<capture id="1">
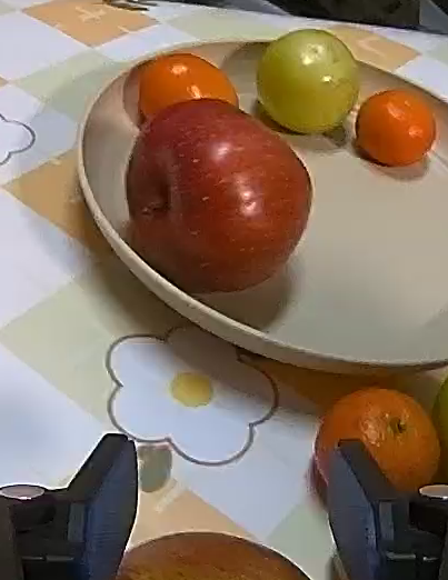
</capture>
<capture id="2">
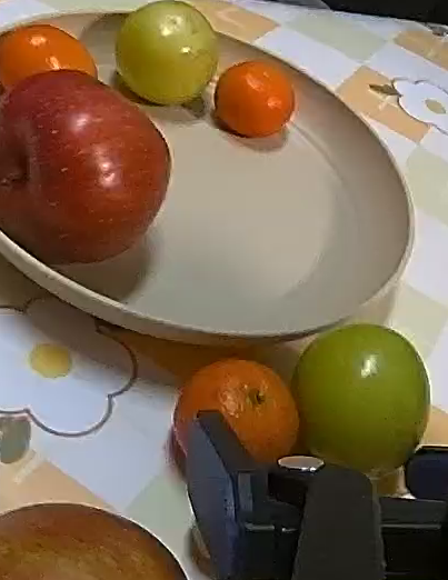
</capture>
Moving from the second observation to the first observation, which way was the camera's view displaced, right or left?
left
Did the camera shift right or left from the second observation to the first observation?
left
